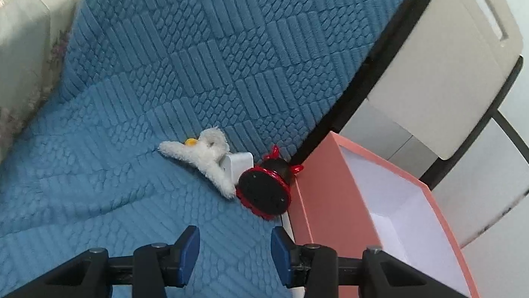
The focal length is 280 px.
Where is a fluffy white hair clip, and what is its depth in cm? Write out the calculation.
Pixel: (205, 155)
Edge pixels: (198, 169), (223, 132)
Size in the image = sqrt((223 - 198)^2 + (169 - 132)^2) = 45 px
Actual size ≈ 5.8 cm
Depth = focal length * actual size / size in the image = 280 * 5.8 / 45 = 36.1 cm
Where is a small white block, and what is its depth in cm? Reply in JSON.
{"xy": [237, 162], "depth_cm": 38.9}
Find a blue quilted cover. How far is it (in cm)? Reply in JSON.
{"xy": [199, 55], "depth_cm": 34.1}
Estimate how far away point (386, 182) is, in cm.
48.2
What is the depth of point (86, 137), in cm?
32.8
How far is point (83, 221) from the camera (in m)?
0.26
